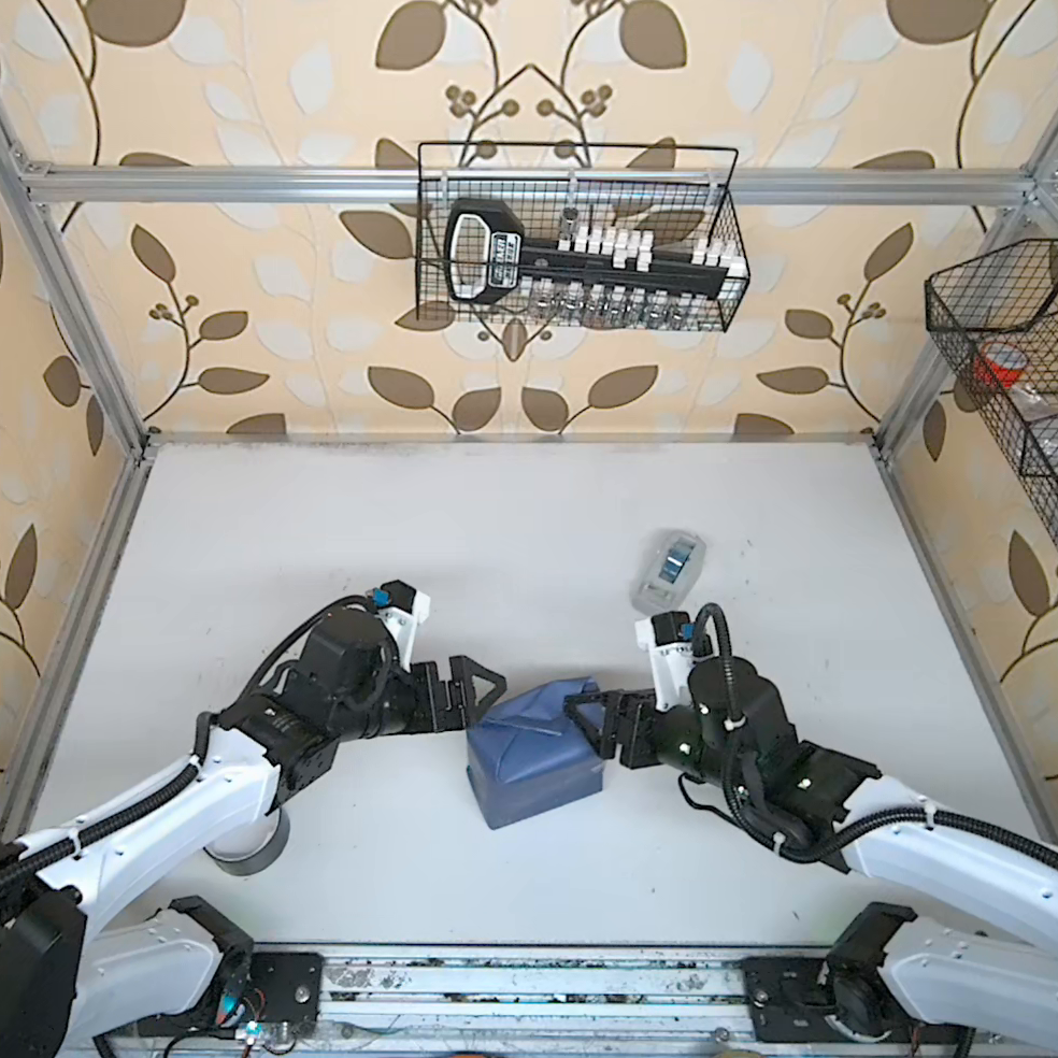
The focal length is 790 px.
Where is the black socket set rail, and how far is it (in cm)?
(586, 269), 85.5 cm
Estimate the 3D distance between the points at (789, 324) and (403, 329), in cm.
53.7
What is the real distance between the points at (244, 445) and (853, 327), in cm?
90.2
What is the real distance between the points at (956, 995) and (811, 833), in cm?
14.7
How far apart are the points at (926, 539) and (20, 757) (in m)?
1.266
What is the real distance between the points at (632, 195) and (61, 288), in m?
0.735
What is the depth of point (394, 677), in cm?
74.1
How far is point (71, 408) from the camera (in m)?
1.106
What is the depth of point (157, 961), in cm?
57.8
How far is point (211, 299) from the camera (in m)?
1.079
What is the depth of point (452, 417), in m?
1.242
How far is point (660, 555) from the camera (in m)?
1.037
